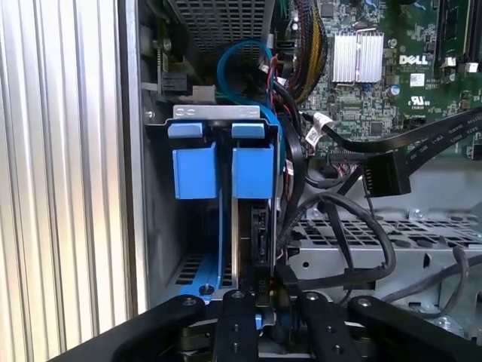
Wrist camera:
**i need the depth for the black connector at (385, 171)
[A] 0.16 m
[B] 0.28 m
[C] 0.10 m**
C

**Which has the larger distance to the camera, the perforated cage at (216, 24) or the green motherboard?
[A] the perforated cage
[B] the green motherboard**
B

